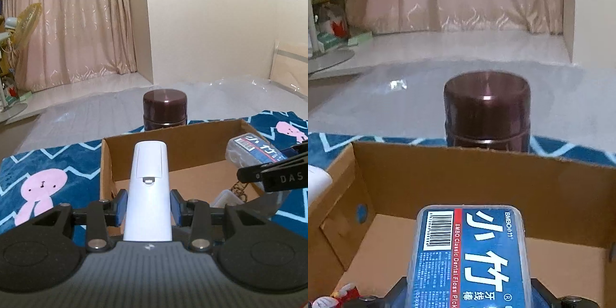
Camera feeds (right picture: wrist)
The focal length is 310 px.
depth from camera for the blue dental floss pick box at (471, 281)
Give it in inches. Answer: 4.3in
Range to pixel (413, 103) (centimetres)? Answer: 79.6cm
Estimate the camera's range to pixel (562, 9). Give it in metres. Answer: 1.546m
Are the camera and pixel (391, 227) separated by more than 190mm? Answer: yes
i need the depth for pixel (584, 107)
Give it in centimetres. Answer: 72.1cm
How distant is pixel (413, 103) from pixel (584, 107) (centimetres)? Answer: 42.8cm
